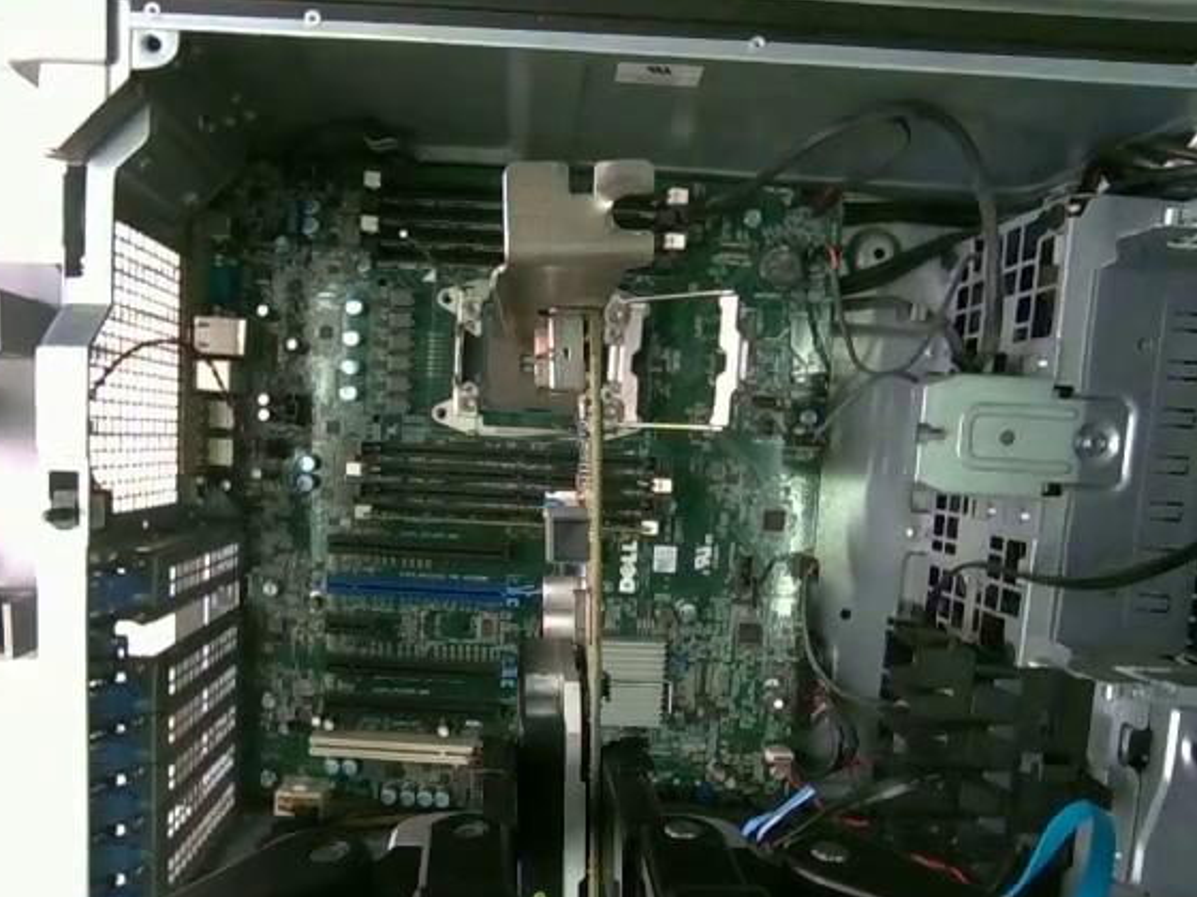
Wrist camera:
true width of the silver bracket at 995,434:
0.048 m
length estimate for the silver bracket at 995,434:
0.088 m
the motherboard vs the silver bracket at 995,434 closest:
the silver bracket
